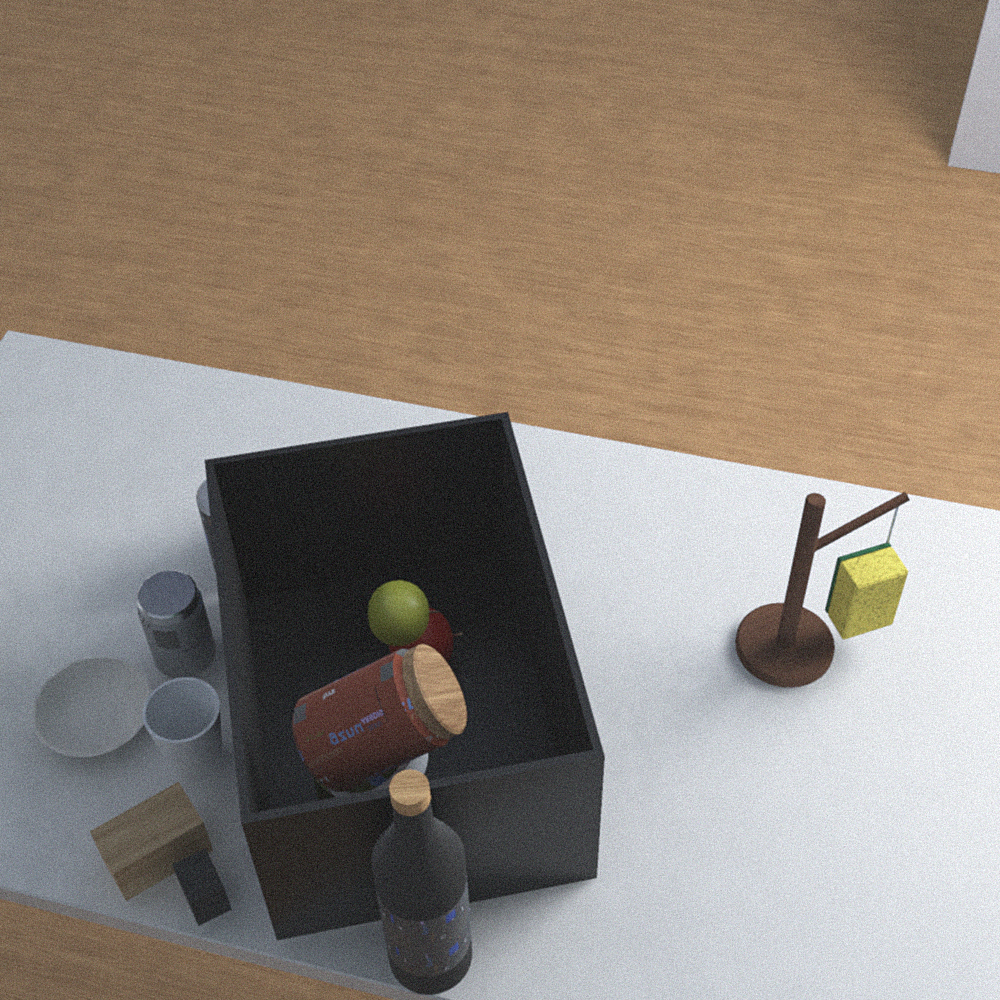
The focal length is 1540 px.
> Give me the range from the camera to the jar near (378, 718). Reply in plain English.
Maybe 1.27 m.
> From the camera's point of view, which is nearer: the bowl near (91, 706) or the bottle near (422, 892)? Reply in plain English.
The bottle is nearer the lens.
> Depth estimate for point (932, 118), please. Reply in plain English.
About 3.48 m from the camera.
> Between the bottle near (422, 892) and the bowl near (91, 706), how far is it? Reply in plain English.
I'd say 0.50 m.
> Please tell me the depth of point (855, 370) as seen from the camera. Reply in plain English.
2.97 m.
